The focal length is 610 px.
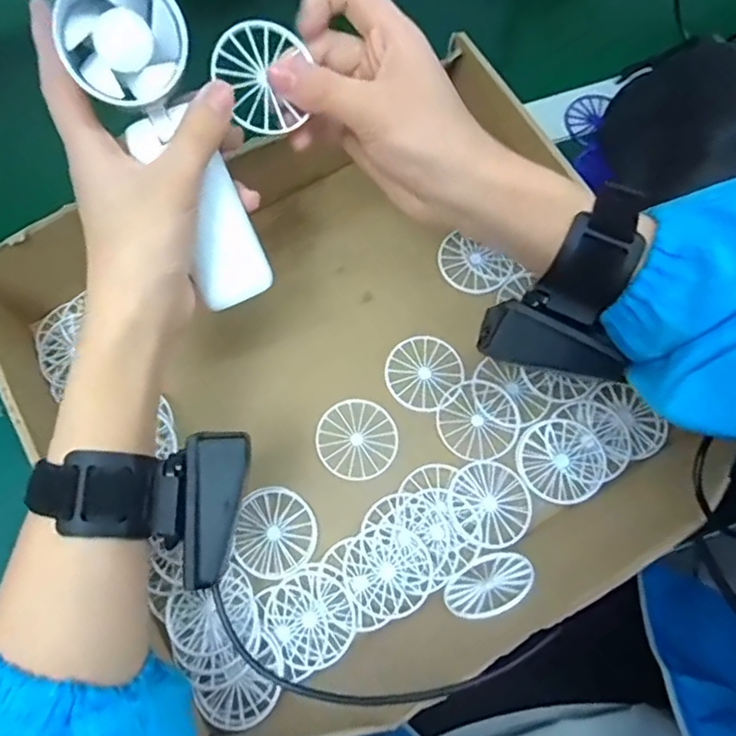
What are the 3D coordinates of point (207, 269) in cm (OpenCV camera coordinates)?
(-8.2, -5.0, 30.5)

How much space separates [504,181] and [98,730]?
0.29 m

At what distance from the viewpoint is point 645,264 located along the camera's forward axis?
289 mm

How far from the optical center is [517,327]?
0.32m

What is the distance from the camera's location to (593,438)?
15.33 inches

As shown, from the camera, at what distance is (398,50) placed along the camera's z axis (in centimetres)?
28.5

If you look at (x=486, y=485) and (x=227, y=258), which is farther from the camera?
(x=486, y=485)

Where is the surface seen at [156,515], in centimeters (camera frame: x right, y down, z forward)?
(-9.6, 6.6, 27.1)

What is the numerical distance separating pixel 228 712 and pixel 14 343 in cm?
24.3

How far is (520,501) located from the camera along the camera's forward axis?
378mm

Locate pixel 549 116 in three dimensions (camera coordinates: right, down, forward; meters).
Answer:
(0.144, -0.201, 0.495)

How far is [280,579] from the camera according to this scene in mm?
357

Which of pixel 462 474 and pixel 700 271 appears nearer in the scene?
pixel 700 271

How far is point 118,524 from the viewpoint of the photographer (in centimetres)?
24.9

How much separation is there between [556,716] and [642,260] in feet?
1.13

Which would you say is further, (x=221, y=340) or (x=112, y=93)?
(x=221, y=340)

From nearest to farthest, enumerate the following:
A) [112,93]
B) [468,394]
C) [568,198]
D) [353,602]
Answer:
[112,93] → [568,198] → [353,602] → [468,394]

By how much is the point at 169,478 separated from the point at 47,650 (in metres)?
0.08

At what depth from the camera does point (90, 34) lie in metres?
0.26

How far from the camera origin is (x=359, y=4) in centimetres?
28.9

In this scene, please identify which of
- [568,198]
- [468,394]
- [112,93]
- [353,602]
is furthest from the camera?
[468,394]

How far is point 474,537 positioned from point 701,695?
16.3 cm

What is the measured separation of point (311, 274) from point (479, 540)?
207mm
